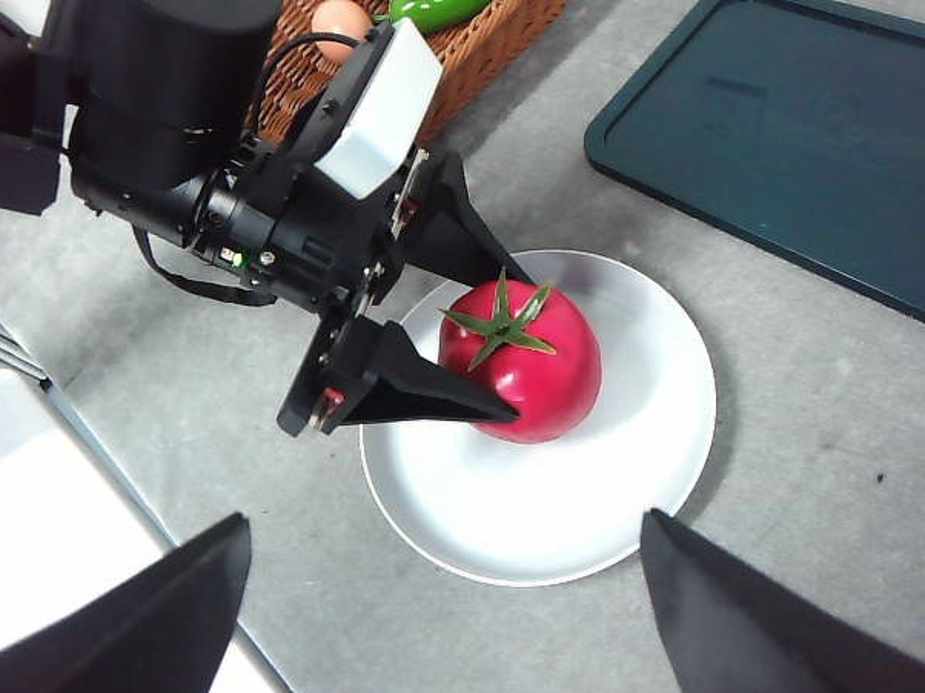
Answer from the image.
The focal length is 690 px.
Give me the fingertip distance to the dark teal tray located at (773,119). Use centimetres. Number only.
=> 37.2
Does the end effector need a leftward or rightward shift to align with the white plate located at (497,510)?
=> right
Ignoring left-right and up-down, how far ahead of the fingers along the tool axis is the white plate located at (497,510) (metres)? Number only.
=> 0.198
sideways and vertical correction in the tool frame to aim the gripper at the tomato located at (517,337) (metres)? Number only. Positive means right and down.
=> [+0.030, +0.024]
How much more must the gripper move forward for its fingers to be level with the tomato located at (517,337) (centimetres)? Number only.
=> 17.8
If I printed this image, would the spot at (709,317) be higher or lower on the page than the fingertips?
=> higher
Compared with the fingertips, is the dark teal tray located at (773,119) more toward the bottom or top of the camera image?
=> top
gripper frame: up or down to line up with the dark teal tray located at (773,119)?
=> up
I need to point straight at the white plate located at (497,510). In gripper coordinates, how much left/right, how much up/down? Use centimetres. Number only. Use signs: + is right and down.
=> [+2.6, +12.4]
